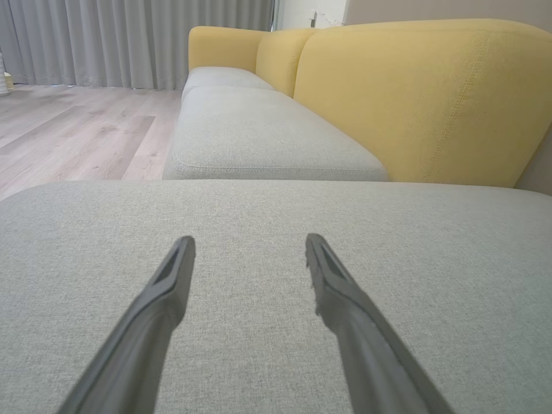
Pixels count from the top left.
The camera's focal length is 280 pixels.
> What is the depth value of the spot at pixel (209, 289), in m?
0.246 metres, roughly.
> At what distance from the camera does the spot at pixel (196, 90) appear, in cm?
Looks like 135.8 centimetres.
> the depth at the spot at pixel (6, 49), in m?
Roughly 2.757 metres from the viewpoint.
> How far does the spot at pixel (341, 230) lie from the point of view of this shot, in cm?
Approximately 34.9 centimetres.
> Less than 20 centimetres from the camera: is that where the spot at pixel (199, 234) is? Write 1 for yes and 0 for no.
0
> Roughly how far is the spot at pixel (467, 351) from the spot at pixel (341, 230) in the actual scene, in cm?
They're about 16.5 centimetres apart.
